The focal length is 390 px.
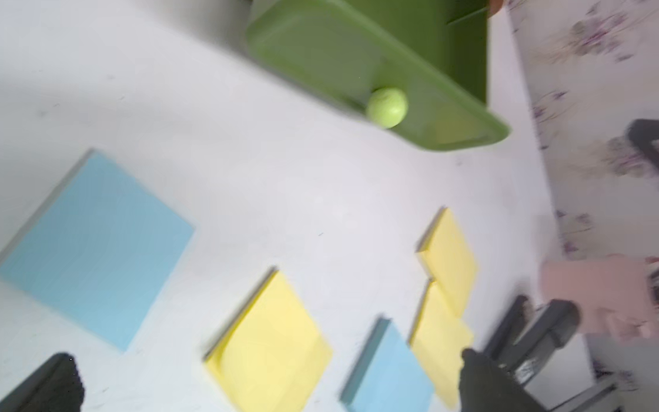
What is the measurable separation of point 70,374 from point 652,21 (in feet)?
2.983

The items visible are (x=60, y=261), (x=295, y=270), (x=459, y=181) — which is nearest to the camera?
(x=60, y=261)

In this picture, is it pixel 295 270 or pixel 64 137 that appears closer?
pixel 64 137

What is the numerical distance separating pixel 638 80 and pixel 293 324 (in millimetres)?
737

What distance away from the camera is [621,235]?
0.735m

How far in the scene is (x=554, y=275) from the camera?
0.608 m

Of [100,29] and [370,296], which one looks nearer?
[100,29]

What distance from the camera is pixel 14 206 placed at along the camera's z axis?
0.186 m

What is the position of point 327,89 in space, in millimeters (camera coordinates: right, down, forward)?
(-2, -70, 247)

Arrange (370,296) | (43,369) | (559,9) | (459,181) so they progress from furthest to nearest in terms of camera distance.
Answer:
(559,9), (459,181), (370,296), (43,369)

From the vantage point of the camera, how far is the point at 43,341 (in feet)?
0.625

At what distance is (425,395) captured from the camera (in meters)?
0.387

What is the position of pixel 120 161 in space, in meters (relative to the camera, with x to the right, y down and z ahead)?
(-0.128, -0.025, 0.226)

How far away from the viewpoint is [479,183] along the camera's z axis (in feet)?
1.785

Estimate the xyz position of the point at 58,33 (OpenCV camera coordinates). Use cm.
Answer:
(-16.2, -9.6, 20.7)

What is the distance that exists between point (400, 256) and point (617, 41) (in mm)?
627

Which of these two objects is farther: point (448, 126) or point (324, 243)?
point (324, 243)

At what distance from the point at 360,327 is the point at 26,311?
24.2 centimetres

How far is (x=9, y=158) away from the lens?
0.186 metres

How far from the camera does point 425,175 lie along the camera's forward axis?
0.459 m

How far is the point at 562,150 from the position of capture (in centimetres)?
78.8

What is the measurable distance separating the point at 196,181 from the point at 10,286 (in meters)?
0.115

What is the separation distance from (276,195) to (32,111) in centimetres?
16.9
